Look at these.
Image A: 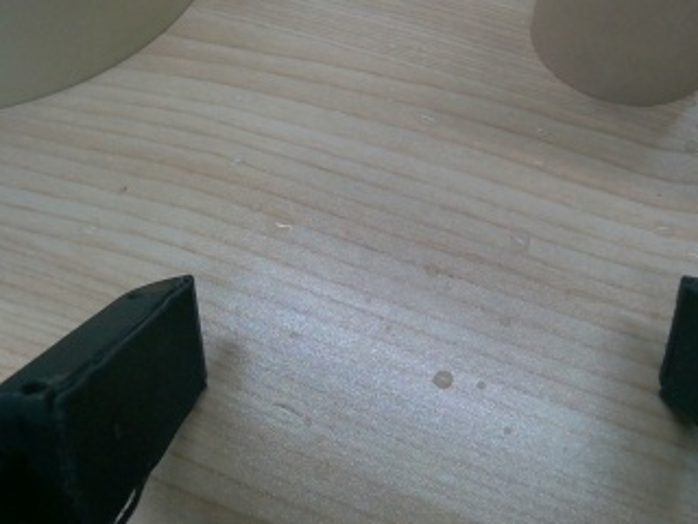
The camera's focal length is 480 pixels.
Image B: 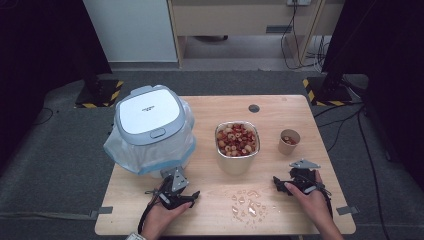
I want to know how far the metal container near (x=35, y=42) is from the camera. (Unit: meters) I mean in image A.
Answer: 0.131
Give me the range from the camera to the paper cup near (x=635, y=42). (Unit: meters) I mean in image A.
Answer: 0.108
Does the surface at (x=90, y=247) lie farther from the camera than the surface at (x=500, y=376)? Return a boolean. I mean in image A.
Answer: True
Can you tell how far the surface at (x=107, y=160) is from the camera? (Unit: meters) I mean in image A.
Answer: 0.130
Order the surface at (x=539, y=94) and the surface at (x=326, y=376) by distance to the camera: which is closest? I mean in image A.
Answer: surface at (x=326, y=376)
